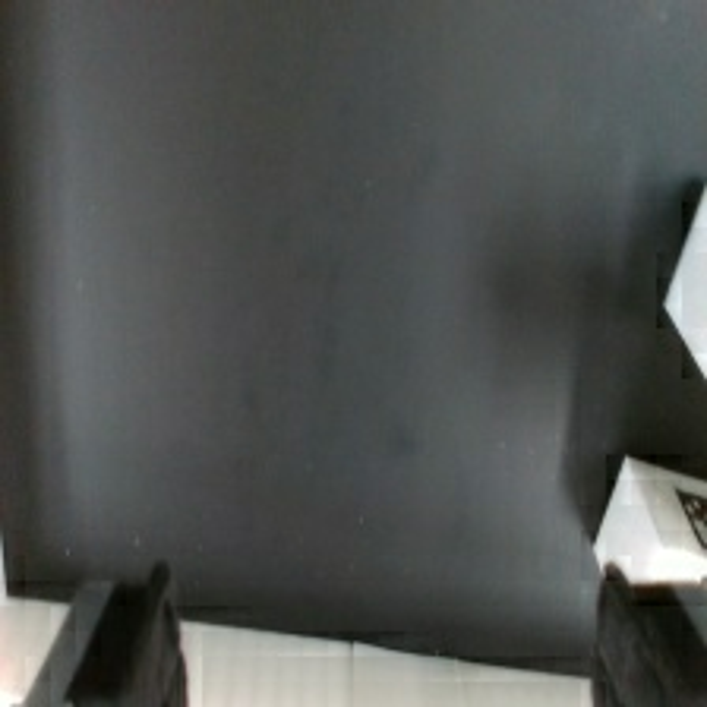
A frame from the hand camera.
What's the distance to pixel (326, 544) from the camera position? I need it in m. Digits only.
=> 0.218
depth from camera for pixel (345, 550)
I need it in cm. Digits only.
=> 21.9
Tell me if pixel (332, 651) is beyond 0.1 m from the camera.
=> Yes
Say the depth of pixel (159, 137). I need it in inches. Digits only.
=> 6.8
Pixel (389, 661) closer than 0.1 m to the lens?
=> No
